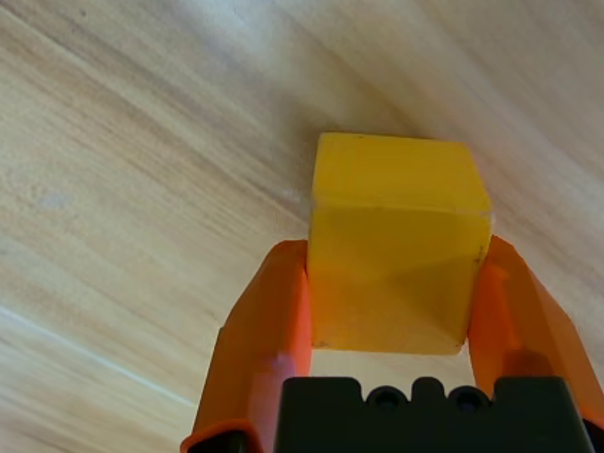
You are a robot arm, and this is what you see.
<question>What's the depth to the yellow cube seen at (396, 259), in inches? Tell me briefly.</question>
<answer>4.8 inches or so.</answer>
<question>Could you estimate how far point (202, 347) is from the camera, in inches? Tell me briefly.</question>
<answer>8.0 inches.</answer>
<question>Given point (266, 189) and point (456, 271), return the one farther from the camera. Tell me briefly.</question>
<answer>Point (266, 189) is farther.</answer>
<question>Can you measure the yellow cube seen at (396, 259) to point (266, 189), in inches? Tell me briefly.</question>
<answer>Roughly 2.1 inches.</answer>
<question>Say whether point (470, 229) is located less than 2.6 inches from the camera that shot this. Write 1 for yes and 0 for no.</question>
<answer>0</answer>
